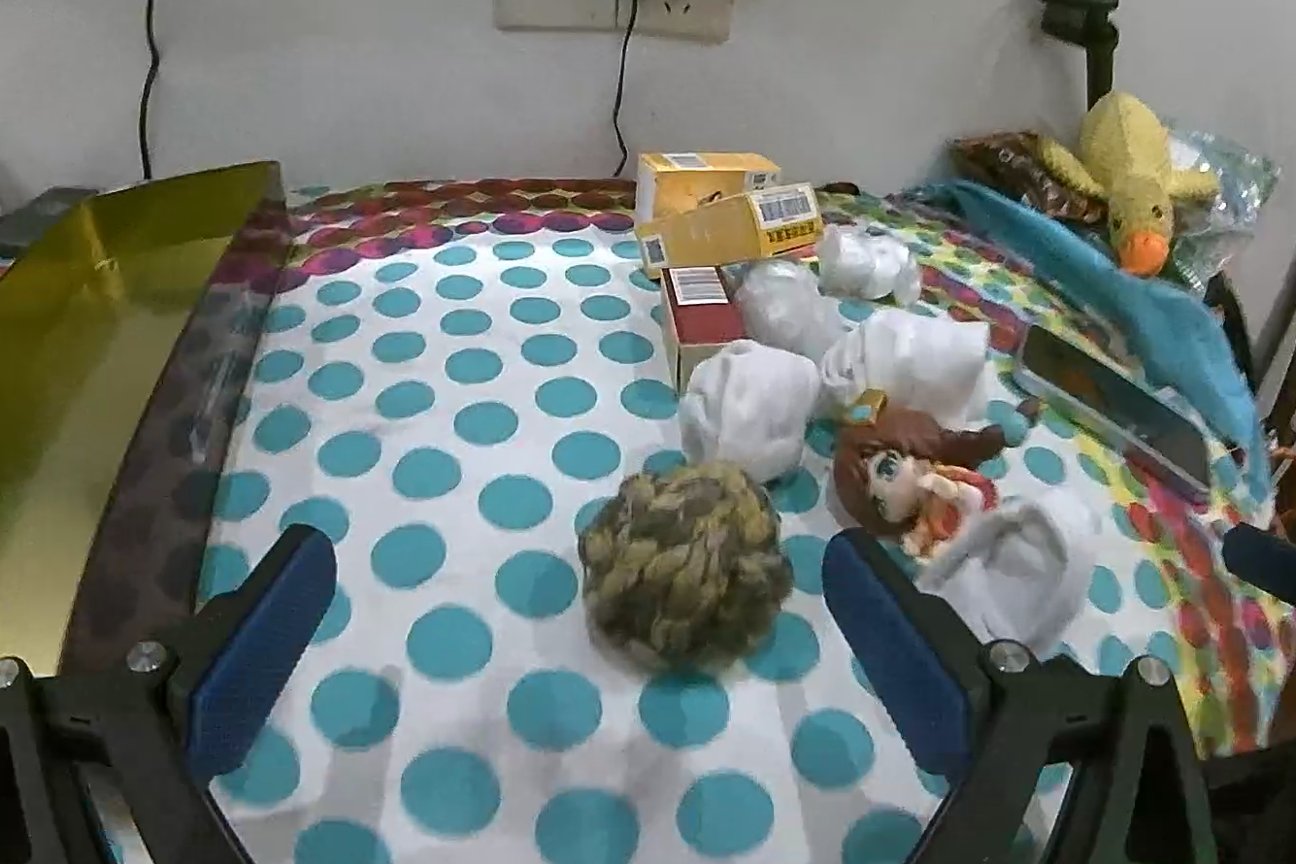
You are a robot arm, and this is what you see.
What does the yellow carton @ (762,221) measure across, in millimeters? Somewhere near 29 millimeters.
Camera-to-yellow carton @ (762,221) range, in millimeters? Estimated at 247 millimeters.
